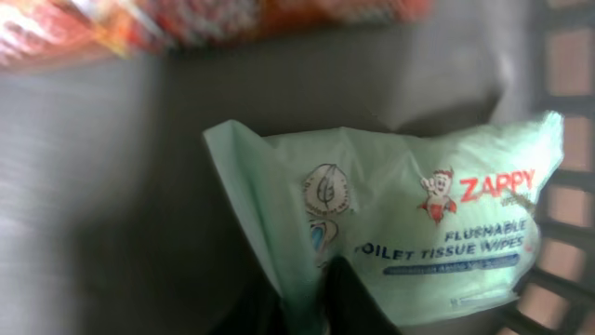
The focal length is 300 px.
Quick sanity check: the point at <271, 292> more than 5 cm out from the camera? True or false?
True
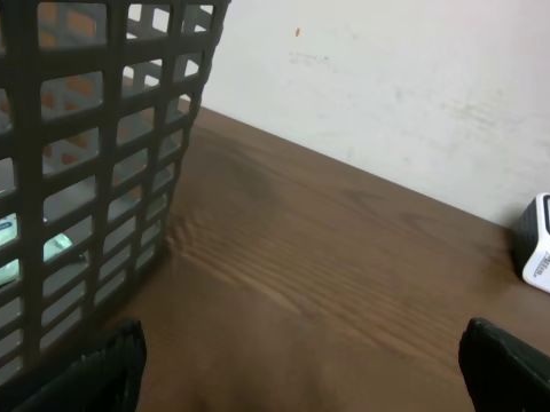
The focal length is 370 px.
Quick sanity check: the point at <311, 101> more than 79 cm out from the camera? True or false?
False
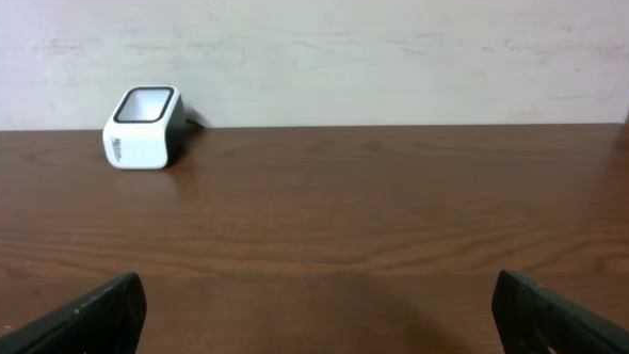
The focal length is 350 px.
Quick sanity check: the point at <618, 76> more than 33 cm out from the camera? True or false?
True
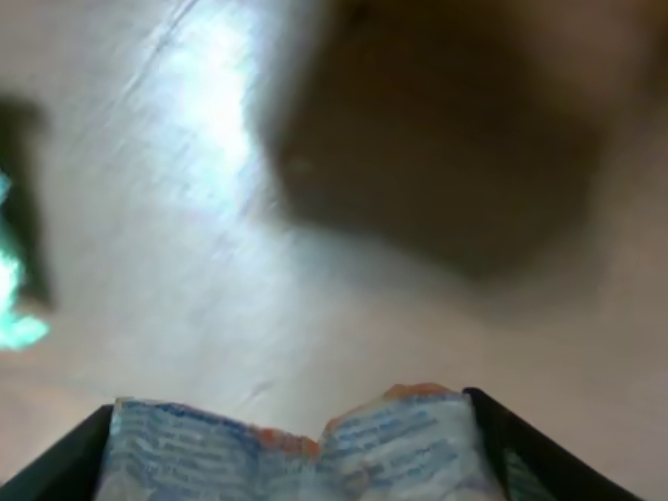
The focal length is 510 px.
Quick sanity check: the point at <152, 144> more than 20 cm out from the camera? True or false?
False
